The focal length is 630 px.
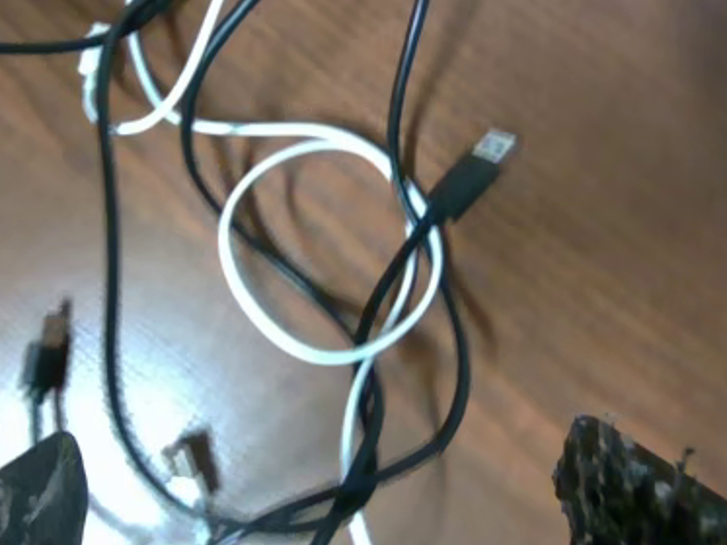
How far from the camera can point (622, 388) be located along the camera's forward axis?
9.84 inches

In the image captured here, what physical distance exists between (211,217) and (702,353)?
0.195 meters

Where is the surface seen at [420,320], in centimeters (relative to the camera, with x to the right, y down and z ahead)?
(2.1, 1.8, 24.8)

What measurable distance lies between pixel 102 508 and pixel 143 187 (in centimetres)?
13.0

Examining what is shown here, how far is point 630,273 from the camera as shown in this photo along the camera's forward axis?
250 mm

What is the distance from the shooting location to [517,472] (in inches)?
9.79

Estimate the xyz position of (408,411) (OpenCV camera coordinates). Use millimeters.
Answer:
(17, 54, 248)

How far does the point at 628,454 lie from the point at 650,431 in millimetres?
186

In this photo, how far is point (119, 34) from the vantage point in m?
0.240

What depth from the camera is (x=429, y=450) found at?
0.248 m

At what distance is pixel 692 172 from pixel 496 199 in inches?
2.95

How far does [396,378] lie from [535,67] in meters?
0.132

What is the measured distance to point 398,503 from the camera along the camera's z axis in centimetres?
24.7

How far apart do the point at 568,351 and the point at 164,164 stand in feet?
0.569

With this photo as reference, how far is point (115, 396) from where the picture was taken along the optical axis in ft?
0.803

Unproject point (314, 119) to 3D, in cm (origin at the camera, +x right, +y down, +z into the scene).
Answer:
(-2.0, -6.0, 24.8)

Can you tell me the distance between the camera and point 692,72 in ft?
0.825

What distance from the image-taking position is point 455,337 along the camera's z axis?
0.814 ft
